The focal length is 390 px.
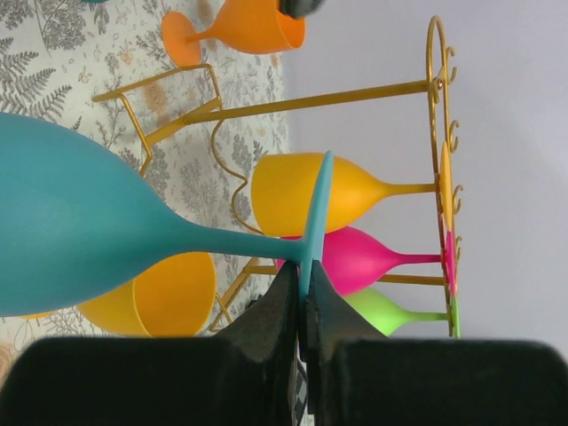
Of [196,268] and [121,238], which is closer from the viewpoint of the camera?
[121,238]

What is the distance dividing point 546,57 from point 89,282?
0.732 m

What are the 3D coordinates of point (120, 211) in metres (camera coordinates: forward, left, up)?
(0.133, 0.055, 0.000)

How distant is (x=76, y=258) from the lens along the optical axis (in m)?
0.126

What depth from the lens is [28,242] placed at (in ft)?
0.390

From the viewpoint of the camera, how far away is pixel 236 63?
643mm

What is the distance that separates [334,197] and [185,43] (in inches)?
13.49

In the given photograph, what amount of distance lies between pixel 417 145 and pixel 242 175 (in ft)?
1.090

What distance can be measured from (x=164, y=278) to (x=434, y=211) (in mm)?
555

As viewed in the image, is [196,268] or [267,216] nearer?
[196,268]

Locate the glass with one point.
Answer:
(22, 231)

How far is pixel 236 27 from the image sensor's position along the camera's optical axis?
0.451 meters

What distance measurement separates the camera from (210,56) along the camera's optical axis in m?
0.582

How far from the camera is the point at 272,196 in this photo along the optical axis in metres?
0.343

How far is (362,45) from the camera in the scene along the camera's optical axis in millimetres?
729

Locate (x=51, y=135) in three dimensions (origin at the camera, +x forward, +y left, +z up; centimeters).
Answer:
(13.3, 7.9, 2.6)

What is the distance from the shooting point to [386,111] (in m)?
0.729
